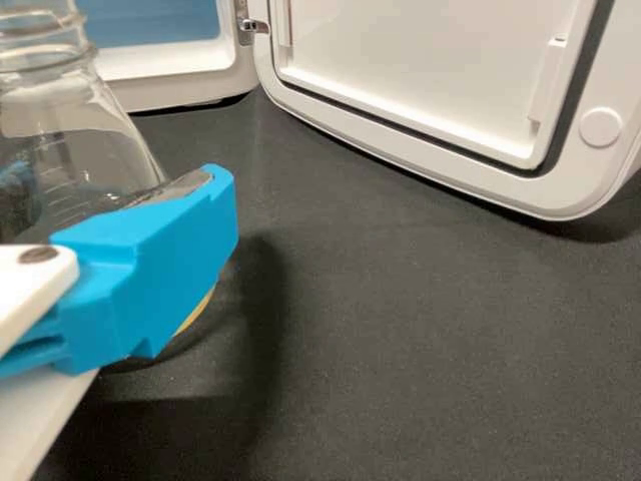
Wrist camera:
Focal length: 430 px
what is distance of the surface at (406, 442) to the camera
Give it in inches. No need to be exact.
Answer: 6
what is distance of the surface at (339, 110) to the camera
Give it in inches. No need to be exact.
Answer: 11
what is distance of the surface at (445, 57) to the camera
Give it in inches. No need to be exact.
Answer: 9
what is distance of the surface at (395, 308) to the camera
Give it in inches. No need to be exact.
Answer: 7
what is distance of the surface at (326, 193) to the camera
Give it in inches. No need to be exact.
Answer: 10
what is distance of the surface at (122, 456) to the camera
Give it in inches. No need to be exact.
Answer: 6
